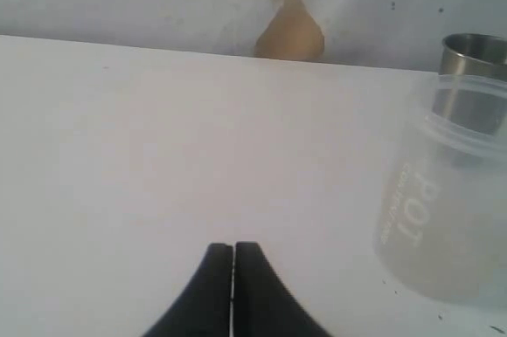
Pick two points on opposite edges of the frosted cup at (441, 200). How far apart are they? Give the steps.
Physical size ≈ 16.2 cm
Opposite edges: (441, 76), (441, 299)
Size in the image = 299 − 76 = 223 px
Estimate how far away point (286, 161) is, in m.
0.45
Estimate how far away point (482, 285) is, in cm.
30.4
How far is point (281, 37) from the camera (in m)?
0.71
